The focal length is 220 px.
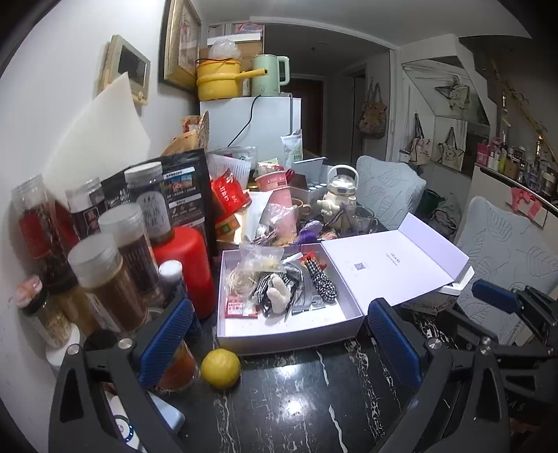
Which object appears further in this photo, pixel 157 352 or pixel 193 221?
pixel 193 221

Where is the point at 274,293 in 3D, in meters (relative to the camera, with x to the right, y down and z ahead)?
(-0.005, 0.096, 0.346)

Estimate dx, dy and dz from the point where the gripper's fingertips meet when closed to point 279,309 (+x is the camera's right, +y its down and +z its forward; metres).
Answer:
(0.003, 0.095, 0.228)

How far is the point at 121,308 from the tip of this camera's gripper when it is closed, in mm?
170

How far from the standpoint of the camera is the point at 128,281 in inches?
7.16

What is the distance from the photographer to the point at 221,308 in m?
0.327

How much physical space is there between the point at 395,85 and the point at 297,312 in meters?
2.162

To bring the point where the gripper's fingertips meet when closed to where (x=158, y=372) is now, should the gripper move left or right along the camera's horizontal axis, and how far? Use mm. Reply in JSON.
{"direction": "left", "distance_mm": 49}

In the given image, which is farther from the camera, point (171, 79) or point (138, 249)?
point (171, 79)

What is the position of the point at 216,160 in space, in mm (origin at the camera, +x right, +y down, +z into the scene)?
(-183, -223, 591)

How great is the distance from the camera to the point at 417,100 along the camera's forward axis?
150.1 centimetres

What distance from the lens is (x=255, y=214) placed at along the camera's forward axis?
1.676 ft

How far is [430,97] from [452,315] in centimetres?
254.5

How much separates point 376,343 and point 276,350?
0.171 m

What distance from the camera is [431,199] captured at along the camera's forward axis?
1.723 meters

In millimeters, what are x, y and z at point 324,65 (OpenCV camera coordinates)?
(689, -2533, 2387)

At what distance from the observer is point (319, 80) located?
3082 millimetres

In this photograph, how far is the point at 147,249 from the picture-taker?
22.2 centimetres

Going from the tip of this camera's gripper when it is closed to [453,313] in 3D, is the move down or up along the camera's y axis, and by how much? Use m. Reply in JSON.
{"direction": "down", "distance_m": 0.019}

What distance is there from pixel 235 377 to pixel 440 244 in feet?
1.527

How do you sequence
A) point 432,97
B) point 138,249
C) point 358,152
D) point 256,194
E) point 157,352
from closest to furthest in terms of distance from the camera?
point 157,352, point 138,249, point 256,194, point 432,97, point 358,152

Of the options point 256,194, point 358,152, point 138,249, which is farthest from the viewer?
point 358,152

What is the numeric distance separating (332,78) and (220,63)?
3.184 metres

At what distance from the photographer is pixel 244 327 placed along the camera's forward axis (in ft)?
1.120

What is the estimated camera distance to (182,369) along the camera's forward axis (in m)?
0.220

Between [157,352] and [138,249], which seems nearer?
[157,352]

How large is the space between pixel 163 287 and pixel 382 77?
8.265 feet
